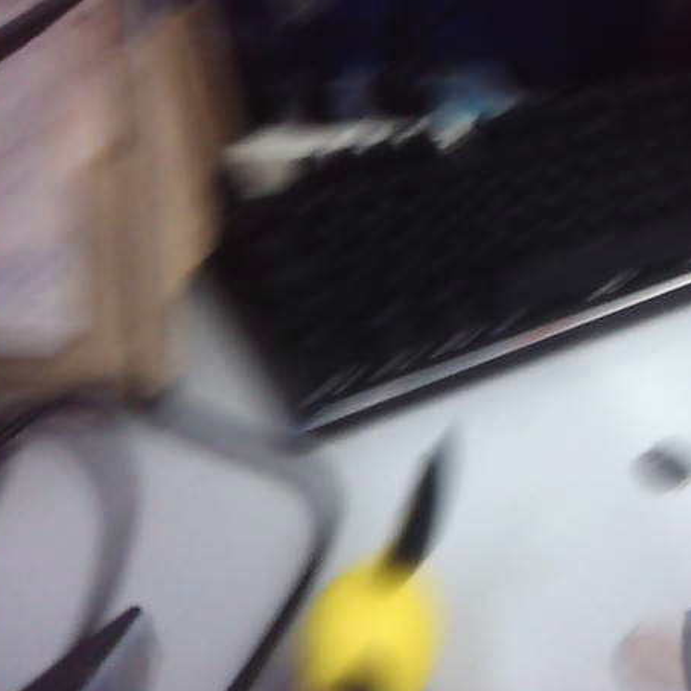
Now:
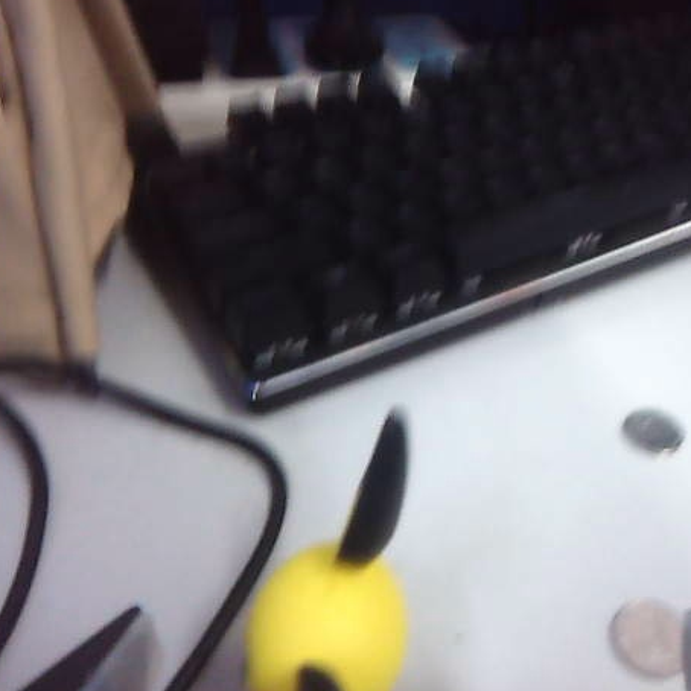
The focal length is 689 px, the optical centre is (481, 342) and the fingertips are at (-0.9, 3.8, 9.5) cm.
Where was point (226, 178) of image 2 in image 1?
[290, 227]
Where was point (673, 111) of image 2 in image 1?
out of view
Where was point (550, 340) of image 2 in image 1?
[575, 376]
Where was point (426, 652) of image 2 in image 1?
[457, 663]
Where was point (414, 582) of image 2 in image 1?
[448, 599]
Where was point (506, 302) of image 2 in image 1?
[533, 340]
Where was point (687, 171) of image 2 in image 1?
out of view
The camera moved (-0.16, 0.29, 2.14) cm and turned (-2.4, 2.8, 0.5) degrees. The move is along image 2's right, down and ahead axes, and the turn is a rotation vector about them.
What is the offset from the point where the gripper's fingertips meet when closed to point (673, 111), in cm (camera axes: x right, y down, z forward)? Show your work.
In image 1: out of view, so can't triangulate
Depth ≈ 30.6 cm
Right of the camera = (x - centre x) × depth / focal length = (673 - 481) × 30.6 / 689 = 8.5 cm
Down from the camera = (y - centre y) × depth / focal length = (111 - 342) × 30.6 / 689 = -10.3 cm
From the fingertips = (right, down, depth) - fingertips = (8.5, -10.3, 30.6) - (-0.9, 3.8, 9.5) = (9.4, -14.1, 21.1) cm
Would the fingertips close on that exact spot? no
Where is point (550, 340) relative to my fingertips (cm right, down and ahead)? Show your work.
In image 1: (575, 376)
Lens distortion: small
Without the rotation = (575, 376) rotated by (2.4, -2.8, -0.5) degrees = (541, 346)
Shift in x = 541 - 550 = -9 px, too small to triangulate
Depth ≈ 24.5 cm
Right of the camera = (x - centre x) × depth / focal length = (550 - 481) × 24.5 / 689 = 2.5 cm
Down from the camera = (y - centre y) × depth / focal length = (340 - 342) × 24.5 / 689 = -0.1 cm
From the fingertips = (right, down, depth) - fingertips = (2.5, -0.1, 24.5) - (-0.9, 3.8, 9.5) = (3.4, -3.9, 15.0) cm
Would the fingertips close on that exact spot? no
